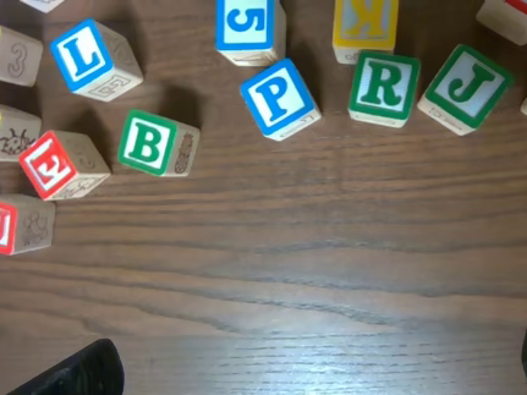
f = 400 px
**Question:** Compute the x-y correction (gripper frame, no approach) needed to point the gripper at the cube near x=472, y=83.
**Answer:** The in-plane displacement from the gripper axis to the cube near x=472, y=83 amounts to 8 centimetres right and 5 centimetres up.

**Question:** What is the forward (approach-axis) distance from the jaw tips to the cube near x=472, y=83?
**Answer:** Along the tool axis, the cube near x=472, y=83 sits beyond the tool tip by 12 centimetres.

